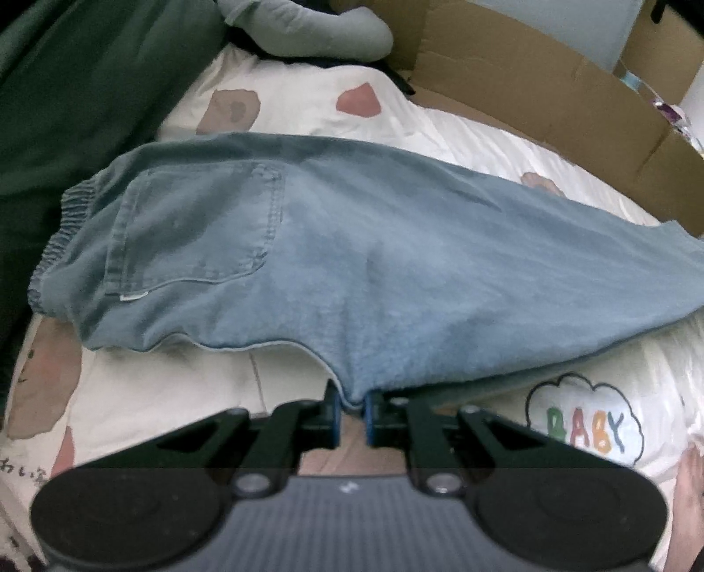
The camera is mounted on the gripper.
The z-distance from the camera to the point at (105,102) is 24.7 cm.
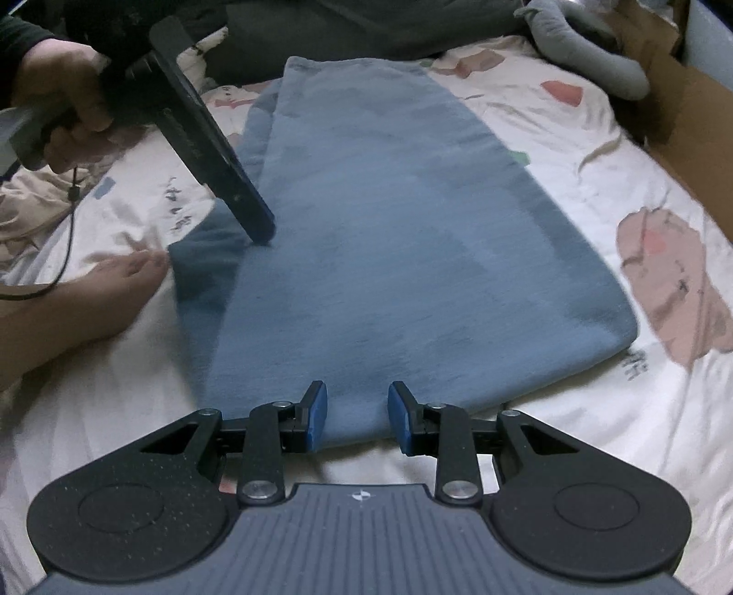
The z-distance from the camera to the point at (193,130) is 14.0 cm.
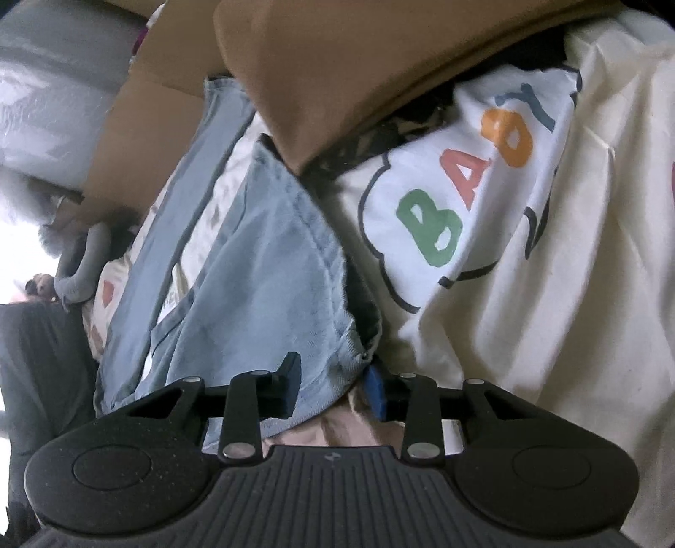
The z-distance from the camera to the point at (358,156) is 18.7 cm.
